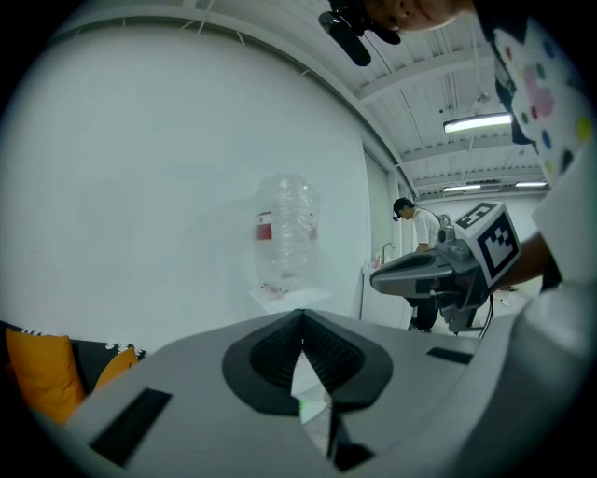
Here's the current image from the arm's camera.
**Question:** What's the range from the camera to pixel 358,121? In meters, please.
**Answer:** 1.567 m

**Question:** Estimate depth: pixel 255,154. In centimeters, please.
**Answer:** 64.5 cm

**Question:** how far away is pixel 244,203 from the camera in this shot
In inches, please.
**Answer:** 24.2 in

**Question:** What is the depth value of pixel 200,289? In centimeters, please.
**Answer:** 48.1 cm

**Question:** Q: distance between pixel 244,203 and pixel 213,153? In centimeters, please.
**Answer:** 27.9 cm

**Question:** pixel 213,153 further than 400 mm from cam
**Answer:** yes

